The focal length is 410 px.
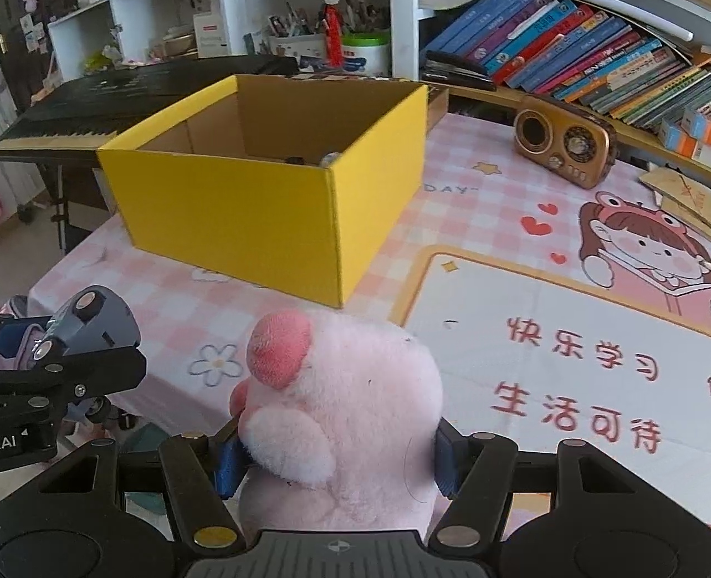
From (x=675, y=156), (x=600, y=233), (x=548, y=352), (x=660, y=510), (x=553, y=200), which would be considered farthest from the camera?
(x=675, y=156)

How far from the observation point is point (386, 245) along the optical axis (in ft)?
1.225

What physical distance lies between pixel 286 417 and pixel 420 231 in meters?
0.315

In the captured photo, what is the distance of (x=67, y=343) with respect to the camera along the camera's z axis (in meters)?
0.137

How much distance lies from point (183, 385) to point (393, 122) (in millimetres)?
256

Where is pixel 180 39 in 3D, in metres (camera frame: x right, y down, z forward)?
(-0.452, -0.677, 0.886)

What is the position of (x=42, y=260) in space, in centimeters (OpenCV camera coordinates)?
(-153.3, -17.3, 161.2)

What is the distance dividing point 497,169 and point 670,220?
0.250 m

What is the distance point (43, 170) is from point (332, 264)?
259.5 centimetres

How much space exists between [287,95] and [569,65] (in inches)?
19.07

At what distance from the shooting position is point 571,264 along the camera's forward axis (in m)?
0.355

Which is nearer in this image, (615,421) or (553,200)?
(615,421)

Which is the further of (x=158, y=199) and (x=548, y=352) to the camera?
(x=158, y=199)

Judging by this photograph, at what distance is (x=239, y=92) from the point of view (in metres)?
0.456

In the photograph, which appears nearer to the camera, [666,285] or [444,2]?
[666,285]

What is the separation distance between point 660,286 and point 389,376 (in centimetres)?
37.9

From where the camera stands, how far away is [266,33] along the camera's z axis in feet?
2.725

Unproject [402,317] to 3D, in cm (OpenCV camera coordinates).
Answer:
(3.5, 2.1, 31.1)

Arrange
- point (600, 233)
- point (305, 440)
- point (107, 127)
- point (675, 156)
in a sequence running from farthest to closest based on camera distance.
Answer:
1. point (107, 127)
2. point (675, 156)
3. point (600, 233)
4. point (305, 440)

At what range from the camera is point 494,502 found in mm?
64

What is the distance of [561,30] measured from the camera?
20.83 inches

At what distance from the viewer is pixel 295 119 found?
0.456m

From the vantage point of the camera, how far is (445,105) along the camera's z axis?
24.19 inches
